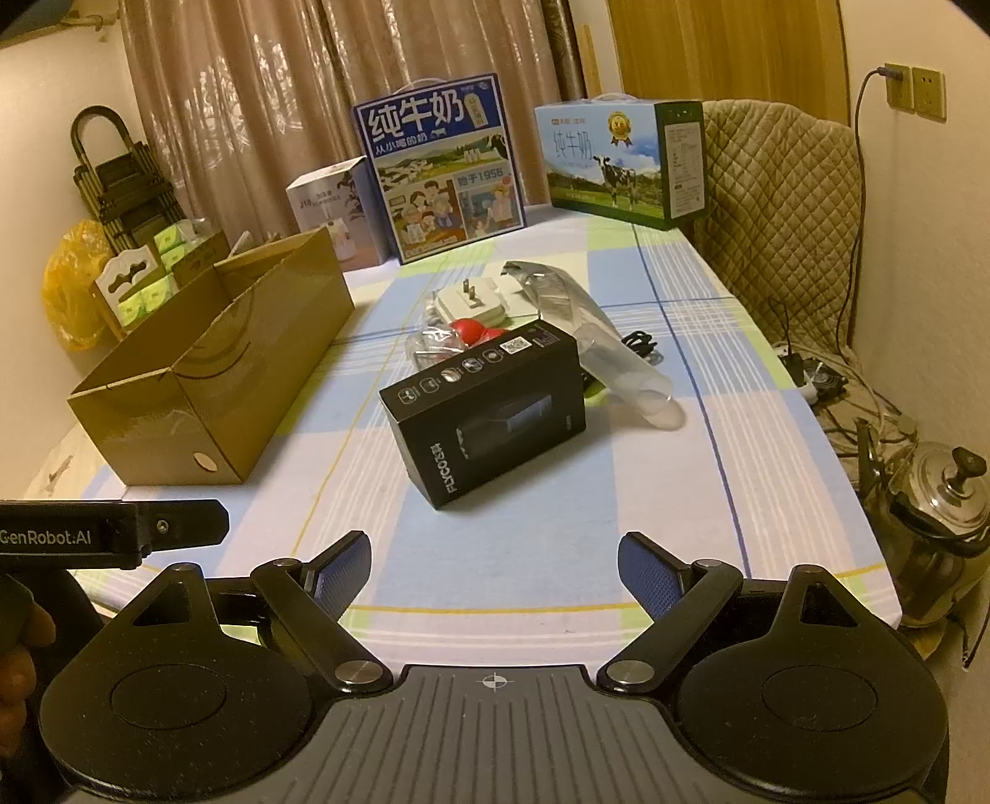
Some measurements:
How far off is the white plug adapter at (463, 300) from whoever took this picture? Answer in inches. 18.9 inches, roughly.
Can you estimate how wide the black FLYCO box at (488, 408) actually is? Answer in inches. I'd estimate 3.5 inches.
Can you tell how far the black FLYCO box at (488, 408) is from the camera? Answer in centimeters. The black FLYCO box at (488, 408) sits about 28.6 centimeters away.
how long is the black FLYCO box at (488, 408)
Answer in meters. I'd put the black FLYCO box at (488, 408) at 0.131 meters.
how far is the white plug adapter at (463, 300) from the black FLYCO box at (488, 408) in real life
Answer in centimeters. I get 23.1 centimeters.
